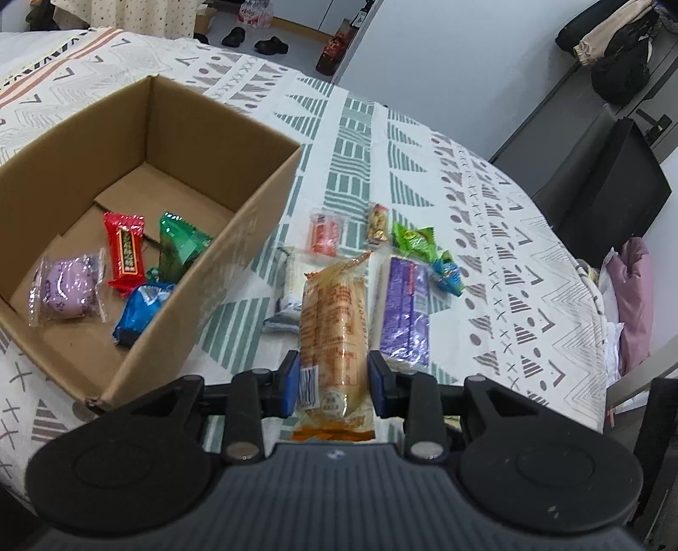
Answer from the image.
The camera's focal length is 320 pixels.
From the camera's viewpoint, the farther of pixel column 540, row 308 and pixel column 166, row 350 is pixel column 540, row 308.
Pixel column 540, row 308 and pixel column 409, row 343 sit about 11.4 inches from each other.
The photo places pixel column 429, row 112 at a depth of 52.8 inches.
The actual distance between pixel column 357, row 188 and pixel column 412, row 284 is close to 5.9 inches.
